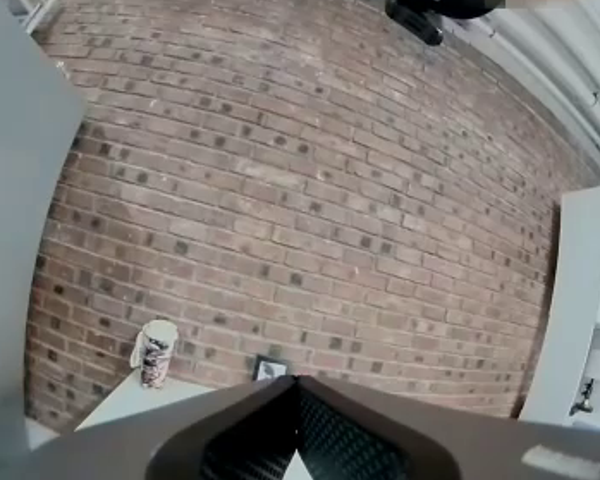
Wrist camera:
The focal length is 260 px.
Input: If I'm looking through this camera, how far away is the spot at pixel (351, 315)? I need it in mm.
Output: 803 millimetres.
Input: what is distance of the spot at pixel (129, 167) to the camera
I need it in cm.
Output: 68.1 centimetres.
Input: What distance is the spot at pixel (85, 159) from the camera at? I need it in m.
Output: 0.649 metres.
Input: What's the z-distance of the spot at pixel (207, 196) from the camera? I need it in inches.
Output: 28.7 inches.
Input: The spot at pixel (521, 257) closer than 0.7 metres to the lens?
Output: No.
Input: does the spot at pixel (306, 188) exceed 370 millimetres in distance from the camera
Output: Yes.
